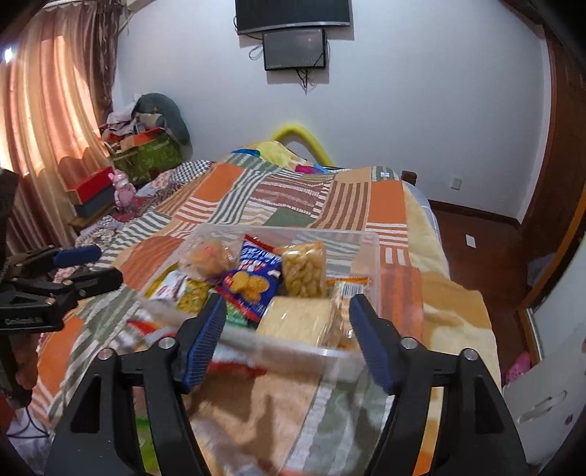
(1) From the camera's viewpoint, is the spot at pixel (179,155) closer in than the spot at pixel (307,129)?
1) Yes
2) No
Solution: 2
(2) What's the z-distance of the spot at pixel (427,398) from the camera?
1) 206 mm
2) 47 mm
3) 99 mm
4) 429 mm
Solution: 2
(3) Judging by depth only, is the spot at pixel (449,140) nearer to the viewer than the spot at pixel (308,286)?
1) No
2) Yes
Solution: 1
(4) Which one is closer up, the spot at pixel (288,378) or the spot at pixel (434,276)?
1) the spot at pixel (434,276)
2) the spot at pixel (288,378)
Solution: 2
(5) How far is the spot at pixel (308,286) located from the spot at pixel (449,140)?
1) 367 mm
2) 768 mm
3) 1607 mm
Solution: 3
